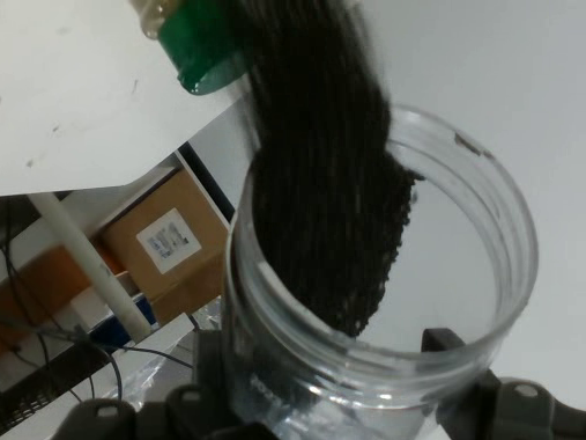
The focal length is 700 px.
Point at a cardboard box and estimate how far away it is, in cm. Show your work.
Location: (168, 240)
Endpoints: (141, 199), (212, 298)
Apparent span = sqrt((212 - 141)^2 + (298 - 199)^2) = 122 px
Actual span ≈ 24.2 cm
Depth = focal length * actual span / apparent span = 700 * 24.2 / 122 = 138.9 cm
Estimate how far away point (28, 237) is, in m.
1.289
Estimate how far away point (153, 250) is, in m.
1.397
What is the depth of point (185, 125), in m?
0.732
